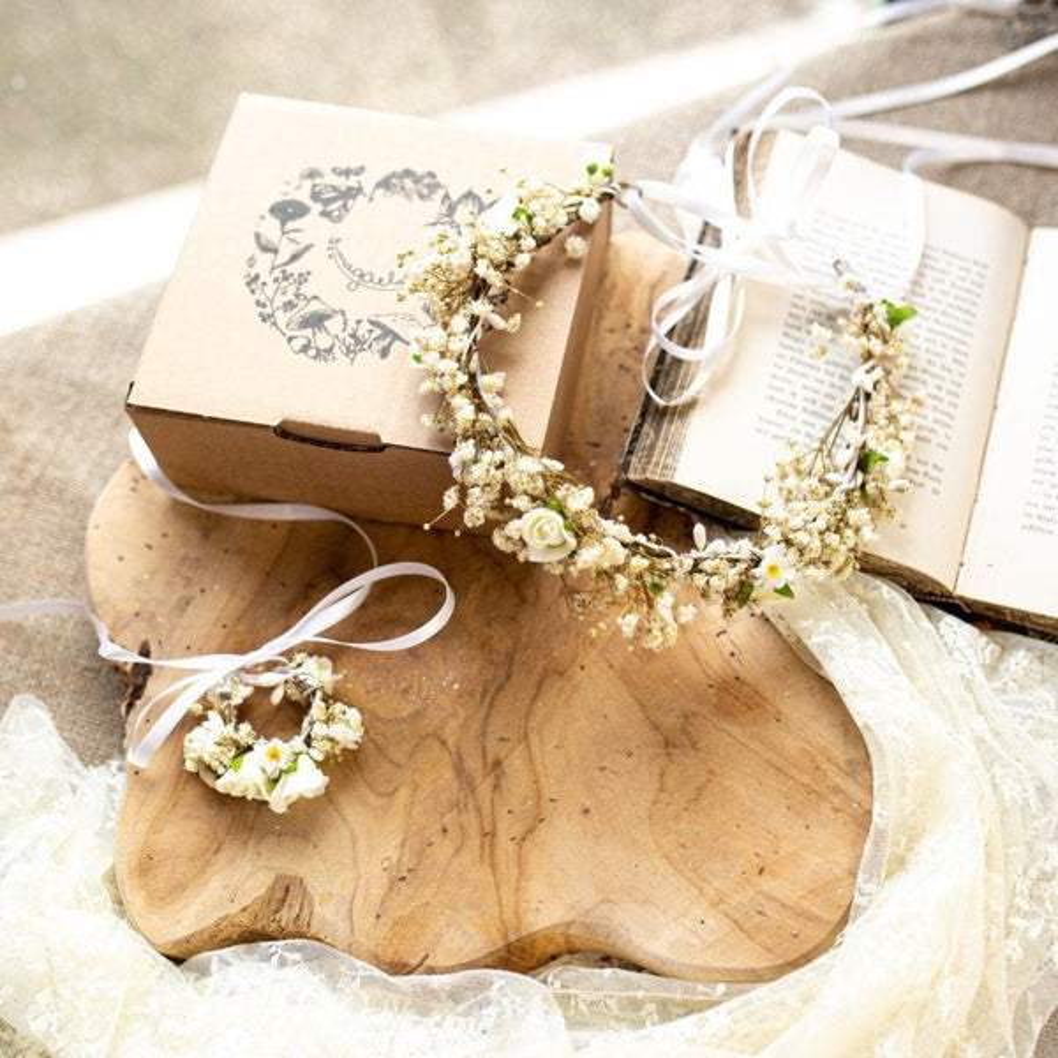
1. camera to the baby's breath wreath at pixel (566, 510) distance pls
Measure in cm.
Roughly 67.4 cm from the viewpoint.
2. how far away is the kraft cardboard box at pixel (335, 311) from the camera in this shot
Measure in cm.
I'd estimate 70.6 cm.
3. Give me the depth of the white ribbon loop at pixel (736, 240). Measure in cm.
Roughly 74.9 cm.
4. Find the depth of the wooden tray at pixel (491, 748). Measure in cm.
Approximately 71.9 cm.
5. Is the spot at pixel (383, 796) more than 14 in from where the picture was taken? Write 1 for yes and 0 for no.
1
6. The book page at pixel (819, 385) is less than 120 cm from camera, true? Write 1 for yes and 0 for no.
1
